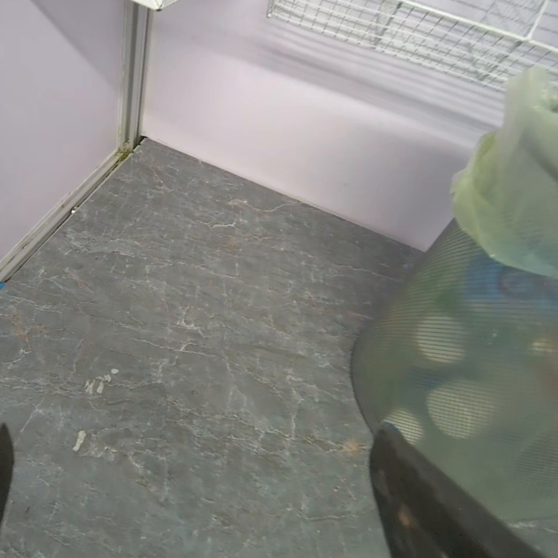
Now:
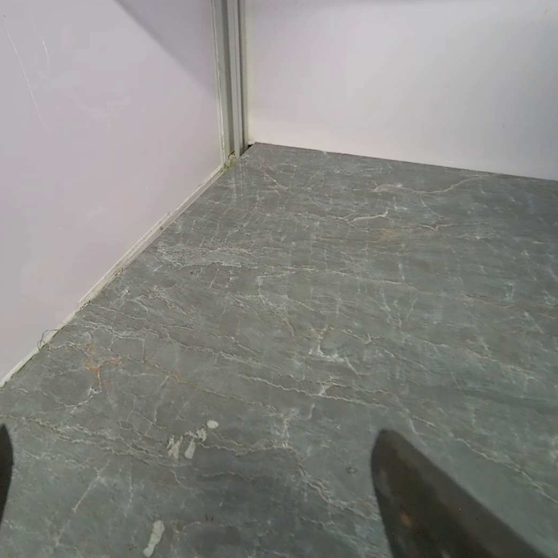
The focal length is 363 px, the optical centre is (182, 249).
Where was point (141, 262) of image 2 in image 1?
[52, 245]
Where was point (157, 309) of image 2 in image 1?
[70, 287]
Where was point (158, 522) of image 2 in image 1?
[81, 432]
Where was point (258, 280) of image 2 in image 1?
[146, 268]
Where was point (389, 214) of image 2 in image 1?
[236, 224]
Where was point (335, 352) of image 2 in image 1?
[192, 323]
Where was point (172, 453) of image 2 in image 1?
[88, 391]
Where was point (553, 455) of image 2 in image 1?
[288, 377]
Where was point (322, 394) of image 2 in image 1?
[182, 349]
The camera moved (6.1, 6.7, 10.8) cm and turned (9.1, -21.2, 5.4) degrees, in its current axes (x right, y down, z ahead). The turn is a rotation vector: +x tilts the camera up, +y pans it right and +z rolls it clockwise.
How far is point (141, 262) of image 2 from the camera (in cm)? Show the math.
Same point in image 1: (52, 245)
Lens distortion: small
Corrected for the turn = (52, 245) rotated by (-9.1, 21.2, -5.4) degrees = (194, 308)
Disparity in x = 194 - 141 = 53 px
Pixels from centre = 194 - 182 = 12 px
Depth = (focal length · move right - pixels from centre · move ahead) / disparity = (363 · 6.1 - 12 · 10.8) / 53 = (2214.3 - 129.6) / 53 = 2084.7 / 53 = 39.3 cm
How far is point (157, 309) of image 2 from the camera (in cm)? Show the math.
Same point in image 1: (70, 287)
Lens distortion: small
Corrected for the turn = (70, 287) rotated by (-9.1, 21.2, -5.4) degrees = (213, 349)
Disparity in x = 213 - 157 = 56 px
Pixels from centre = 213 - 182 = 31 px
Depth = (focal length · move right - pixels from centre · move ahead) / disparity = (363 · 6.1 - 31 · 10.8) / 56 = (2214.3 - 334.8) / 56 = 1879.5 / 56 = 33.6 cm
